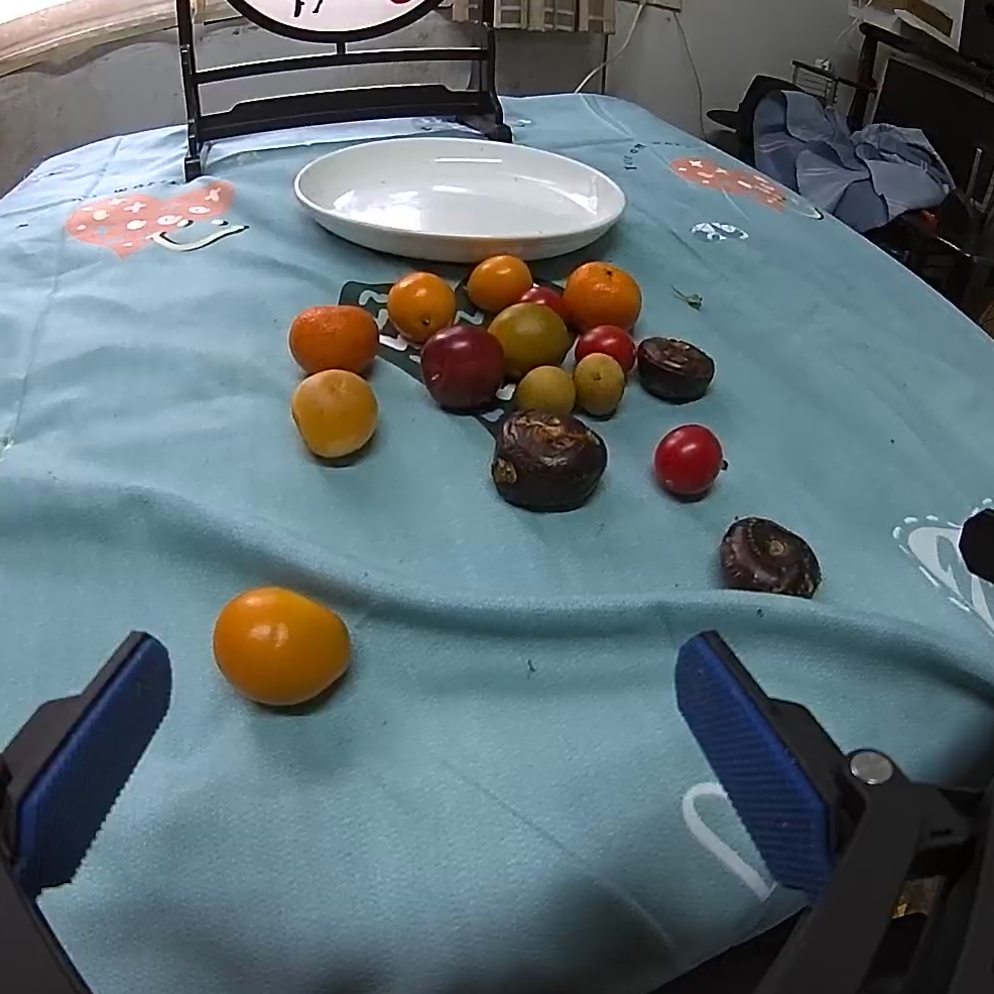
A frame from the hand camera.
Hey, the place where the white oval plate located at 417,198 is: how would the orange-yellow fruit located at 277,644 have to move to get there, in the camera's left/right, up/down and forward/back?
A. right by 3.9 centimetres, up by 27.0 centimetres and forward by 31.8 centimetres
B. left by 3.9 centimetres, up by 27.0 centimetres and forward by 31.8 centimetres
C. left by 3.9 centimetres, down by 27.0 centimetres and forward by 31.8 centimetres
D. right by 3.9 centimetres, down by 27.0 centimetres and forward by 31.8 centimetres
A.
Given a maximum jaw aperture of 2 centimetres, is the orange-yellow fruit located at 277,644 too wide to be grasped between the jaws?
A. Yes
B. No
A.
